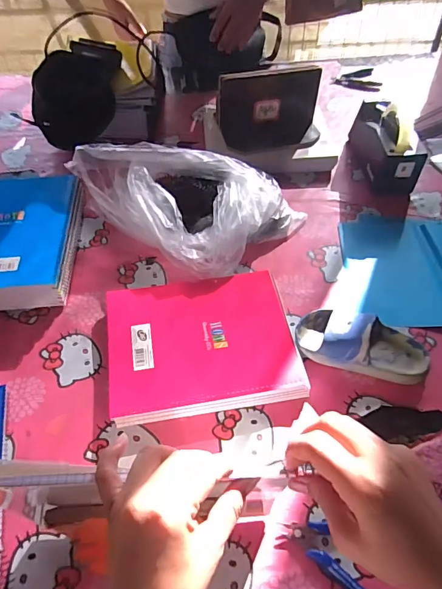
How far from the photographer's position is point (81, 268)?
702 mm

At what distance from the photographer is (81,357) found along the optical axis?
600 millimetres

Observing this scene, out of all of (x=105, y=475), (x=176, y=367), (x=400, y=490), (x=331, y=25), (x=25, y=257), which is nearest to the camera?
(x=400, y=490)

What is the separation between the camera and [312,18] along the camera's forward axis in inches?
60.26

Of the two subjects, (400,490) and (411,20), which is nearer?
(400,490)

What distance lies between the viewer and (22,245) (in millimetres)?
657

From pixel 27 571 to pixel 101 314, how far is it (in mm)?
328

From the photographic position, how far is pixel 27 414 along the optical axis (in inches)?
21.69

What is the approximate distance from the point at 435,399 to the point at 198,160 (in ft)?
1.702

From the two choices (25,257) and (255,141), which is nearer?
(25,257)

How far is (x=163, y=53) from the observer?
1.160 metres

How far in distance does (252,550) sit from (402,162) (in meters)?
0.658

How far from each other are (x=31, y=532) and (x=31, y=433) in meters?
0.115

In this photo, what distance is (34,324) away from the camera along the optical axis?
63.7cm

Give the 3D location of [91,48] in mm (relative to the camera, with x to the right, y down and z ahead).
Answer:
(-282, -539, 928)

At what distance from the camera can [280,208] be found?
74.4 cm

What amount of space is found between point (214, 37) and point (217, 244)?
0.639m

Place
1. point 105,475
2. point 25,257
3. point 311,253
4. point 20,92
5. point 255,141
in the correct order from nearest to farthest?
point 105,475, point 25,257, point 311,253, point 255,141, point 20,92

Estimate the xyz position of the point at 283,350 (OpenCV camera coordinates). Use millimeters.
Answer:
(85, 76, 575)

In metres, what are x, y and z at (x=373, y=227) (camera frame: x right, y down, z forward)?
(0.274, -0.120, 0.761)

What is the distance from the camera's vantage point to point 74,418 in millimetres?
551

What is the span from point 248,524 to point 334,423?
0.807ft

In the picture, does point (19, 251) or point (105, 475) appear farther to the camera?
point (19, 251)
